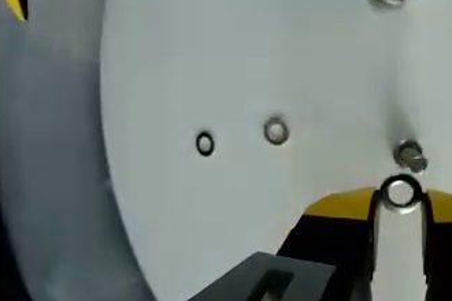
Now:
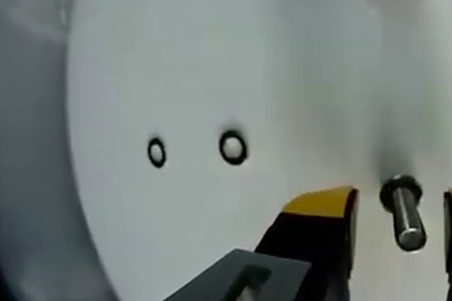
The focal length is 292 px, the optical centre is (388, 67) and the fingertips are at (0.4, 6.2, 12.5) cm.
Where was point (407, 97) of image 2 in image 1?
[407, 90]
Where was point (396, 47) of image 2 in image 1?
[396, 50]
